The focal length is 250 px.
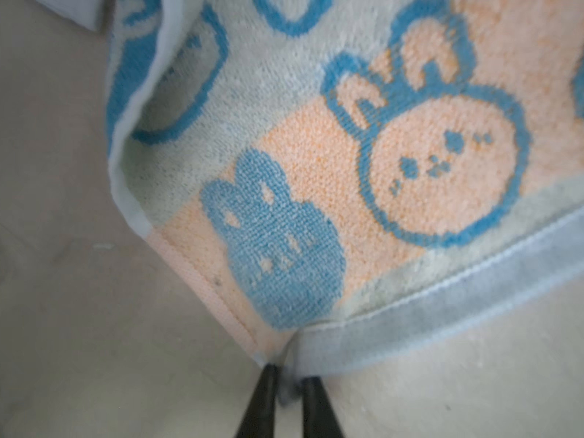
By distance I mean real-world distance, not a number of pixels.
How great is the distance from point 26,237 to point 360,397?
148mm

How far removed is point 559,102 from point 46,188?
173mm

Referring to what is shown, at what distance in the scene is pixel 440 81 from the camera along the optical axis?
0.224ft

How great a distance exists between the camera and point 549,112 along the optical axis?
66 millimetres

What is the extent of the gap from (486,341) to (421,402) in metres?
0.031

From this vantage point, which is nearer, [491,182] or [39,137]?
[491,182]

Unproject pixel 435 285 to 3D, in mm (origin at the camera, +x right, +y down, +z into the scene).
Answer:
(47, 20, 82)

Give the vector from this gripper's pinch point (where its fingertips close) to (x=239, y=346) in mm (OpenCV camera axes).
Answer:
(-19, -1, 3)

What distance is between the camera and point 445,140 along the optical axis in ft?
0.233

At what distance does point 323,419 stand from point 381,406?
1.74 inches

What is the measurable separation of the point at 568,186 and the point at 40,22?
178 millimetres

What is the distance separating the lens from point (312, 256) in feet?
0.273

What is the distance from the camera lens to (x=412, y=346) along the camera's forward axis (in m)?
0.085

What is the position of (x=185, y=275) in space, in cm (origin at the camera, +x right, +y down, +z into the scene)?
(-4.1, 2.0, 9.4)

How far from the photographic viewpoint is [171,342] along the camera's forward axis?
0.334 feet

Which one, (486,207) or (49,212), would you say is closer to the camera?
(486,207)

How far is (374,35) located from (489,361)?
0.107 meters

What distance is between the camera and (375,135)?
7.4cm

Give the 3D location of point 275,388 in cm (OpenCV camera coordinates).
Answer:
(-0.5, 4.9, 7.8)

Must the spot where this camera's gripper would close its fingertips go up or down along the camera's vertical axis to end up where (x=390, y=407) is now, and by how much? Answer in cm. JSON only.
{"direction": "down", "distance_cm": 1.9}

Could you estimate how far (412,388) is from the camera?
93 millimetres

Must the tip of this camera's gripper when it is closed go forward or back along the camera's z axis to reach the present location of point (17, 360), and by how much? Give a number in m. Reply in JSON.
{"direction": "forward", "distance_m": 0.018}

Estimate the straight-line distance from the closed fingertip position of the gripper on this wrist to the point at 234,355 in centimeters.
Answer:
2.2

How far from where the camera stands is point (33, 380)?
0.115 m

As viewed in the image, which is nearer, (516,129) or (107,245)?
(516,129)
